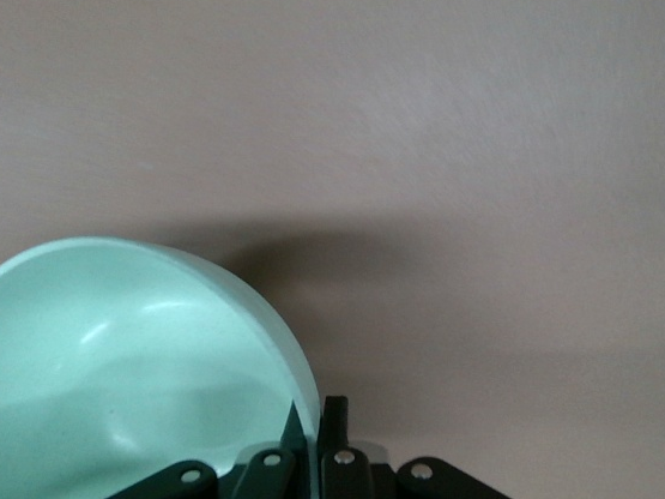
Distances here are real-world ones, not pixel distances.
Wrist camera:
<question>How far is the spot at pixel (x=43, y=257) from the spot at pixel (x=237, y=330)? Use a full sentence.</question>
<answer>Between the spot at pixel (x=43, y=257) and the spot at pixel (x=237, y=330), the distance is 68mm.</answer>
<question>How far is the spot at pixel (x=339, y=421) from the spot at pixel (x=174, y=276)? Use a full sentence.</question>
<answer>Between the spot at pixel (x=339, y=421) and the spot at pixel (x=174, y=276), the distance is 79mm.</answer>
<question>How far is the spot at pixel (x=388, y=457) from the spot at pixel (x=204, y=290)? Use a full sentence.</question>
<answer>Between the spot at pixel (x=388, y=457) and the spot at pixel (x=204, y=290), the distance is 109mm.</answer>
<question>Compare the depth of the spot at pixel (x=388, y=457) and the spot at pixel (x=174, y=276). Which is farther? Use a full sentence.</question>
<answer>In this photo, of the spot at pixel (x=388, y=457) and the spot at pixel (x=174, y=276), the more distant one is the spot at pixel (x=388, y=457).</answer>
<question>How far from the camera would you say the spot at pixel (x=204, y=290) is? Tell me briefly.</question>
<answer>The spot at pixel (x=204, y=290) sits 174mm from the camera.</answer>
